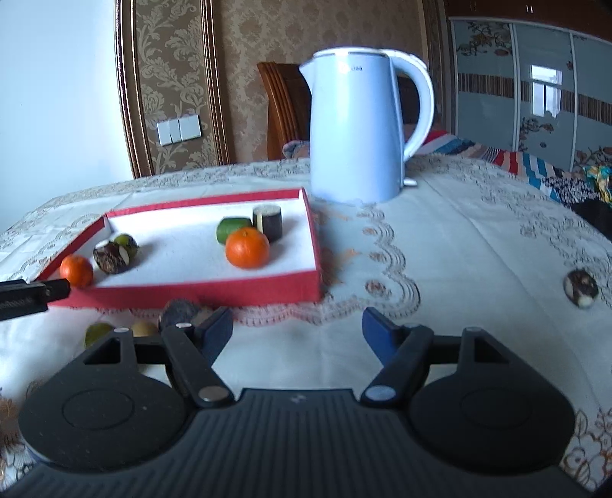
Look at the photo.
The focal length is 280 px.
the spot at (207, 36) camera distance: 924 mm
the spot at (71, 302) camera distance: 231 mm
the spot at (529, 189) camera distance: 452 mm
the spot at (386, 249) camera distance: 299 mm
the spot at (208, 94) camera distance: 1033 mm
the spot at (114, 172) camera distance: 927 mm
